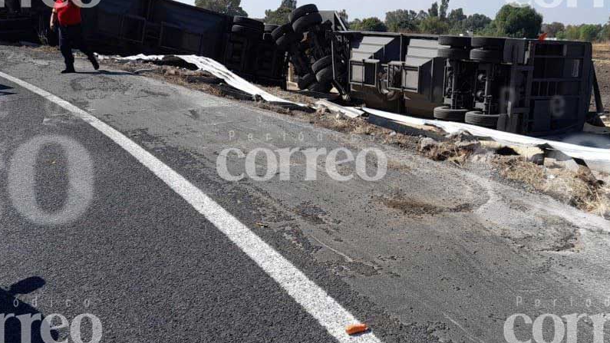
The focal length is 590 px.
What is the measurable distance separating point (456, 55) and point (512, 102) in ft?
4.14

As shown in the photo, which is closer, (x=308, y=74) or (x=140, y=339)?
(x=140, y=339)

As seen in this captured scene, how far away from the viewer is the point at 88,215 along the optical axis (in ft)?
16.4

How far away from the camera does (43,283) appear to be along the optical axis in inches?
152

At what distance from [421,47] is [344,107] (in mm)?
3271

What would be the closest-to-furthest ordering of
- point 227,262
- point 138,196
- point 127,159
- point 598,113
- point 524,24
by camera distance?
point 227,262 < point 138,196 < point 127,159 < point 598,113 < point 524,24

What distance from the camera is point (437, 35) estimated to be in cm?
1136

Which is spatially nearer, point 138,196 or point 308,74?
point 138,196

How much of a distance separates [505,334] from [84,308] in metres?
2.47

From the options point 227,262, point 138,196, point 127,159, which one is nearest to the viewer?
point 227,262

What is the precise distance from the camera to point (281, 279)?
3.93 meters

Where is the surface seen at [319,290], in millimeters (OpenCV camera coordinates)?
(93, 759, 3819)

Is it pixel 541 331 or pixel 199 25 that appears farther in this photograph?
pixel 199 25

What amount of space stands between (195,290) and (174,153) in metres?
3.17

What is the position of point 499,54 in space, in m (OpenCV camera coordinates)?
(3.23, -1.94, 9.87)

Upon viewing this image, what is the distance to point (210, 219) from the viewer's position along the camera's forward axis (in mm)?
4887

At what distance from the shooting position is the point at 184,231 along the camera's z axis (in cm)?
466

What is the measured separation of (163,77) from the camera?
39.2 ft

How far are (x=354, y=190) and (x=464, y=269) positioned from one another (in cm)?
179

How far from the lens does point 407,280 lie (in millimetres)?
4025

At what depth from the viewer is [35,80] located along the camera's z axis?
437 inches

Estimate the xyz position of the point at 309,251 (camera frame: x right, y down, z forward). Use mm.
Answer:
(34, 588, 4400)

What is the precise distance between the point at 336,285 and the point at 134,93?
7140 millimetres
